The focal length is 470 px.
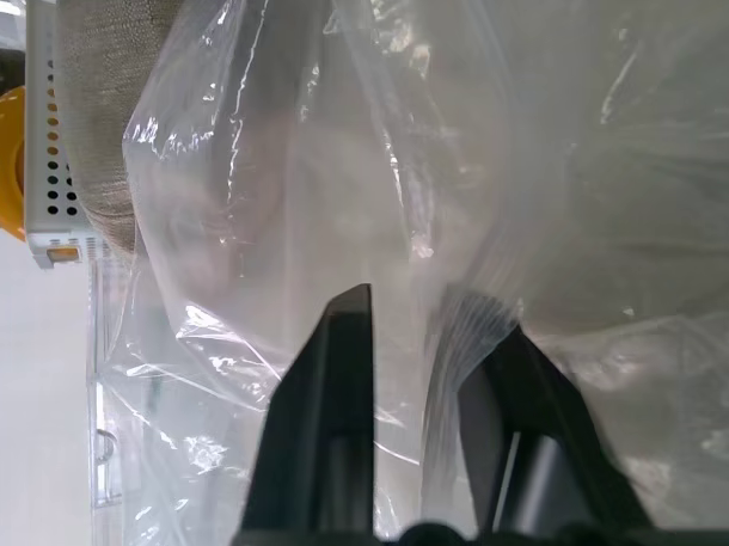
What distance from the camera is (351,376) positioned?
7.0 centimetres

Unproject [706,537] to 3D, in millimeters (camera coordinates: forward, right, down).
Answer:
(54, 40, 31)

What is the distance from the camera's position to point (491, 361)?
74 millimetres

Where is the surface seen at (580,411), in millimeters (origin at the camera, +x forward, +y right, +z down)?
(69, 32, 21)

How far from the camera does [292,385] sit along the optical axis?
0.232ft

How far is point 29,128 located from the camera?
19.44 inches

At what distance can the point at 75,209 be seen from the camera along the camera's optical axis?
1.657 ft

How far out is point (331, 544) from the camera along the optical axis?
5.1 cm

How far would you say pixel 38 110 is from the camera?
500 millimetres

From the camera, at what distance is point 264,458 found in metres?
0.064

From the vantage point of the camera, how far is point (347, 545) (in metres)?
0.051
